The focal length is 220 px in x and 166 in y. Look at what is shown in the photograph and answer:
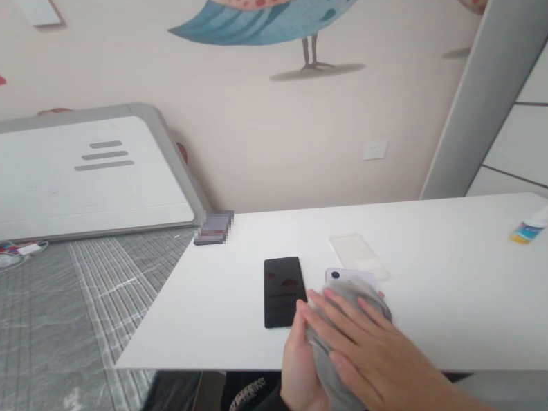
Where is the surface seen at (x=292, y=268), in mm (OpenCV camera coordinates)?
(37, 163, 431)

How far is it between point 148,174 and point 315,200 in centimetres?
69.1

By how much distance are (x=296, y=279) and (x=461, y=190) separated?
2.835 feet

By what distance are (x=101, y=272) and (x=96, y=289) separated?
0.303 ft

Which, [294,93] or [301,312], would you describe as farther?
[294,93]

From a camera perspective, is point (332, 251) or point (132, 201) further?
point (132, 201)

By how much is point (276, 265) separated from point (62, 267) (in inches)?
34.99

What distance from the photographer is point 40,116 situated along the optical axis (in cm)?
75.2

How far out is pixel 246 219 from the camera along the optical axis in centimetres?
63.4

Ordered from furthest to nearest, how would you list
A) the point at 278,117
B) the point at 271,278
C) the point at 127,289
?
the point at 278,117, the point at 127,289, the point at 271,278

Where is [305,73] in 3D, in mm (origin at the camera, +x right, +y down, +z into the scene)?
(100, -556, 696)

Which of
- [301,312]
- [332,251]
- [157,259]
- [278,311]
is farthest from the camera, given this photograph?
[157,259]

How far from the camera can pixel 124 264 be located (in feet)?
2.565

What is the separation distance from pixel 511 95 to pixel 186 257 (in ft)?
3.380

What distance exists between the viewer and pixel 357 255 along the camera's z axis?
0.446m

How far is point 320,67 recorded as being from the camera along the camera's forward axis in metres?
0.683

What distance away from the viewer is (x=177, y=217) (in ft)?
3.074

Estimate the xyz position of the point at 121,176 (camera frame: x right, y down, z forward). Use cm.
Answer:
(-52.8, -13.2, 77.3)

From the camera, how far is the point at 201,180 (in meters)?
0.979

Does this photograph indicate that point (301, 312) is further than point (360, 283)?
No

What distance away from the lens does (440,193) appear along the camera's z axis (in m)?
0.942

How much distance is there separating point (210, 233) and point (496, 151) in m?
0.972

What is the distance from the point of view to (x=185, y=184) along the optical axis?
804 millimetres
